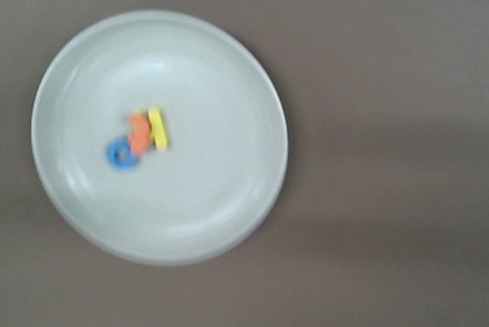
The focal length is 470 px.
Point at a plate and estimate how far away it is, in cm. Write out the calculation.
Position in the image: (178, 208)
Edges: (31, 138), (287, 138)
Size in pixels = 287 - 31 = 256 px
True size ≈ 19.8 cm
Depth = focal length * true size / size in pixels = 470 * 19.8 / 256 = 36.4 cm
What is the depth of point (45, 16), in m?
0.358
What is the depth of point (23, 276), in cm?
42.4
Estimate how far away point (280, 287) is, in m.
0.426
